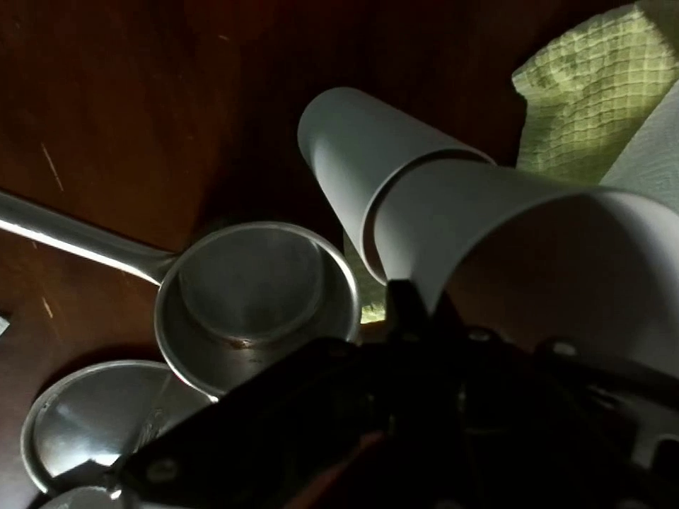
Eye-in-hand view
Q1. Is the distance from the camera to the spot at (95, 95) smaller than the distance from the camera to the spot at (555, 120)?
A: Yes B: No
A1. A

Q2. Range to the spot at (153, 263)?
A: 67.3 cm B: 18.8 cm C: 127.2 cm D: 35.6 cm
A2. D

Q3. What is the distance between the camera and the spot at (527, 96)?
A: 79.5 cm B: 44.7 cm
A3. B

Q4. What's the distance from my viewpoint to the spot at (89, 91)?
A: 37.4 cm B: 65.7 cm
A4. A

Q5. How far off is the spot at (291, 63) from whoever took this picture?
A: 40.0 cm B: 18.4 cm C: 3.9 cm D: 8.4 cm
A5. A

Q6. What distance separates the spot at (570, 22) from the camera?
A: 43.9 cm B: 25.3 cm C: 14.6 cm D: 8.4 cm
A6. A

